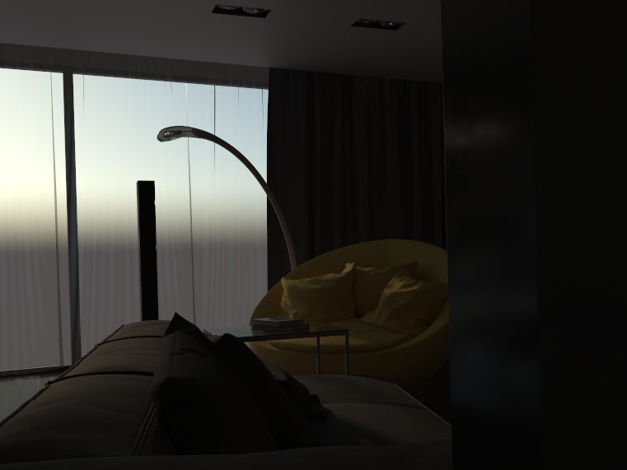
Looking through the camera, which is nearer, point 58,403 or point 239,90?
point 58,403

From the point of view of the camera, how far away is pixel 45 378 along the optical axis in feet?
18.7

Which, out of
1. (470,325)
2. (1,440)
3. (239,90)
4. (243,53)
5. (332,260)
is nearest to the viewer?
(470,325)

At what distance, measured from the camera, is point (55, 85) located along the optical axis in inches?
238

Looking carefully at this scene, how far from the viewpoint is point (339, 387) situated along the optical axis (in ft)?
8.55

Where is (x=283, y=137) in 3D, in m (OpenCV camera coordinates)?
(-0.26, -0.86, 6.45)

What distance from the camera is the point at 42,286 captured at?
5.97 m

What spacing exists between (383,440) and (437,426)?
0.31 metres

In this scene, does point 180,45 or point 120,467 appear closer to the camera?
point 120,467

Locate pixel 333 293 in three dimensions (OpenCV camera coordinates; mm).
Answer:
(134, 392, 4841)

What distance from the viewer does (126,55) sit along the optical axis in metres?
6.27

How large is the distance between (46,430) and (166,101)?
559 centimetres

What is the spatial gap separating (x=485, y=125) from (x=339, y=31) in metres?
5.04

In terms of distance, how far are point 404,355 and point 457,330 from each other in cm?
382

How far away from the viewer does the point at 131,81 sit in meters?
6.25

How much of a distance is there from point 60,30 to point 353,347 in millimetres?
3015

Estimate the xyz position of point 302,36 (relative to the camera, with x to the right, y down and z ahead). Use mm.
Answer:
(-72, -1450, 5354)

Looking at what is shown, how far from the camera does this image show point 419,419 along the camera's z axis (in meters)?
2.16

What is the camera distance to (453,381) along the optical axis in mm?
437

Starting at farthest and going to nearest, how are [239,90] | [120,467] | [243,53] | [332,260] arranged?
[239,90] > [243,53] > [332,260] > [120,467]

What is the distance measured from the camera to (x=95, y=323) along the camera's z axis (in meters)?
6.13

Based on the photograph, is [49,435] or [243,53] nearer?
[49,435]

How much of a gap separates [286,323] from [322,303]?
55.4 inches
